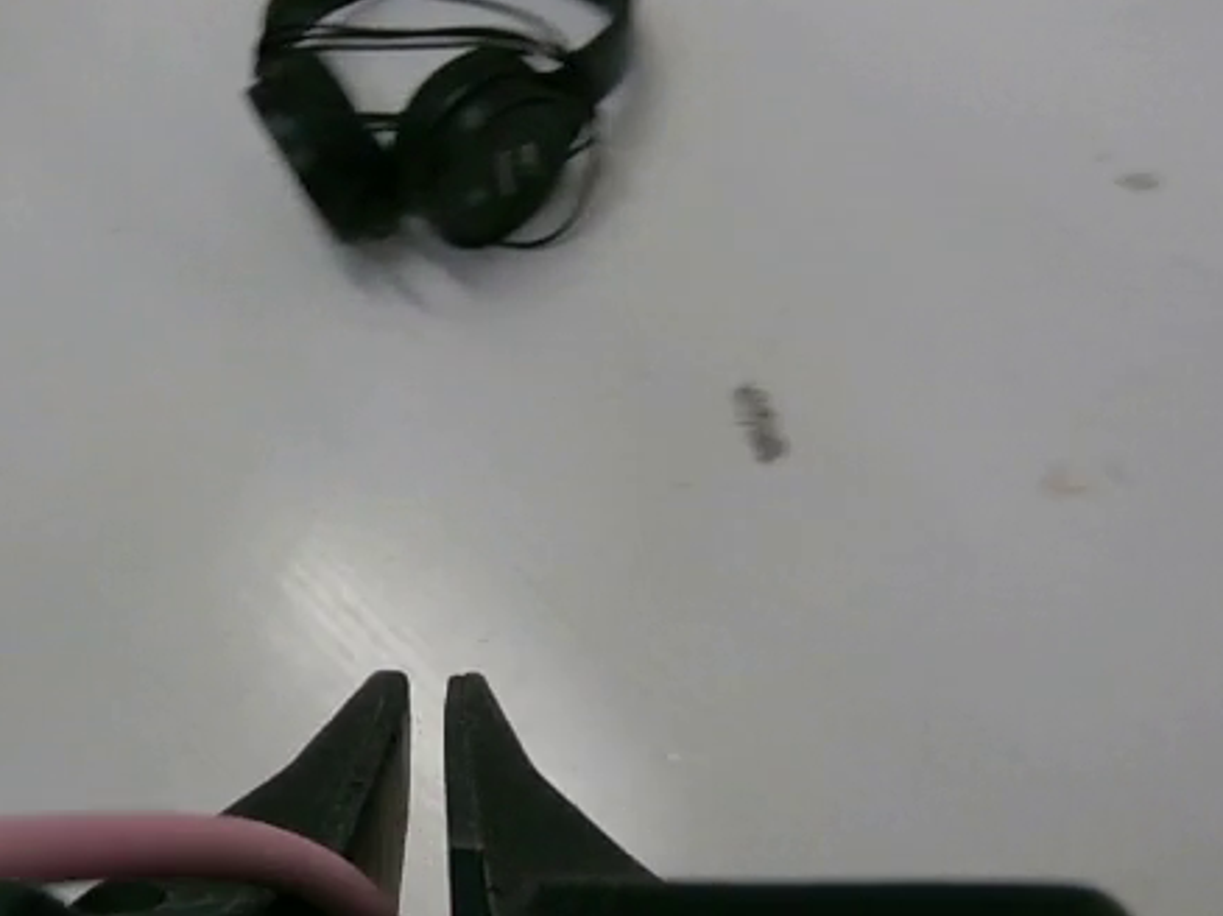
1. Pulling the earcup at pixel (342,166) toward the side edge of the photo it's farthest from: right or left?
right
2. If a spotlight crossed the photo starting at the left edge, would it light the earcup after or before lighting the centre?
before
